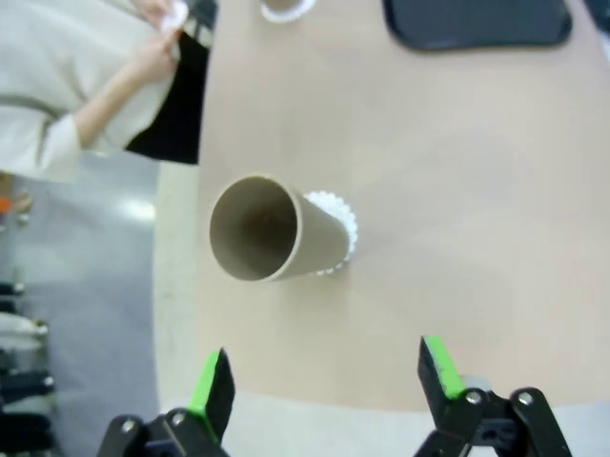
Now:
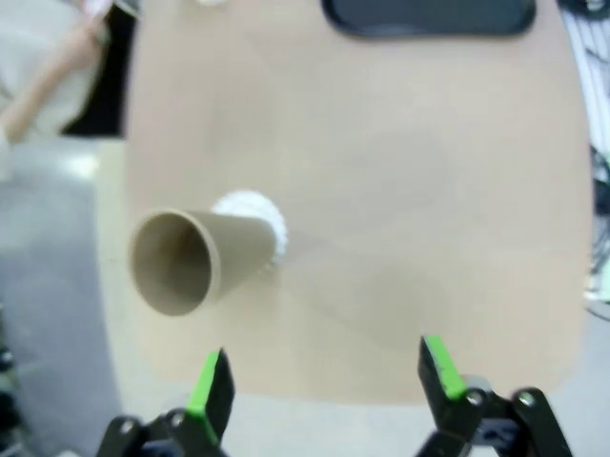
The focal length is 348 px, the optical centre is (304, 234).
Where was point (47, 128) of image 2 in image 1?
[117, 137]
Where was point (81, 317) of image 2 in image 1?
[128, 348]
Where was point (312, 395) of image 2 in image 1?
[374, 403]
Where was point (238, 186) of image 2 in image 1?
[310, 185]
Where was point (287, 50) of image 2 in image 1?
[355, 64]
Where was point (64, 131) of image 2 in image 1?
[134, 143]
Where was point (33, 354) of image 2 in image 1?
[74, 381]
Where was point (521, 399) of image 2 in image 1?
on the gripper
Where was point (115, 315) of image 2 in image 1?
[164, 349]
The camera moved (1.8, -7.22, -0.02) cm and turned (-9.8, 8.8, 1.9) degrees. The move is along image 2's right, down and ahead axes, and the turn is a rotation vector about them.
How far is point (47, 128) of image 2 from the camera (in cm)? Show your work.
In image 1: (117, 137)
Lens distortion: too large to triangulate
Depth by eye ≈ 51.2 cm
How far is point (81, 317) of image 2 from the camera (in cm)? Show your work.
In image 1: (128, 348)
Lens distortion: too large to triangulate
Depth by eye ≈ 165.1 cm
